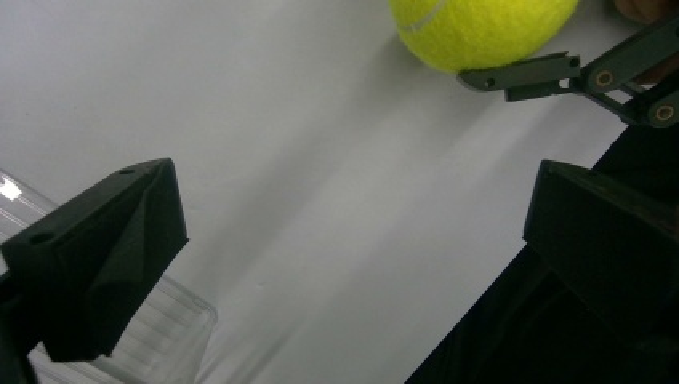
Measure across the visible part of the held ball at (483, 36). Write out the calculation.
True size ~ 5.1 cm
Edge pixels: (399, 36), (553, 36)
Size in the image = 553 - 399 = 154 px
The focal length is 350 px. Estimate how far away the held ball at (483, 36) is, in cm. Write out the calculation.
Depth = focal length * true size / size in the image = 350 * 5.1 / 154 = 11.6 cm
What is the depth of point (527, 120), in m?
0.20
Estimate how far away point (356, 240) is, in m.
0.20
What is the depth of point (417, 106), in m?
0.19
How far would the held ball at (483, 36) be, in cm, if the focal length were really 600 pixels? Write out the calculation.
Depth = focal length * true size / size in the image = 600 * 5.1 / 154 = 19.9 cm
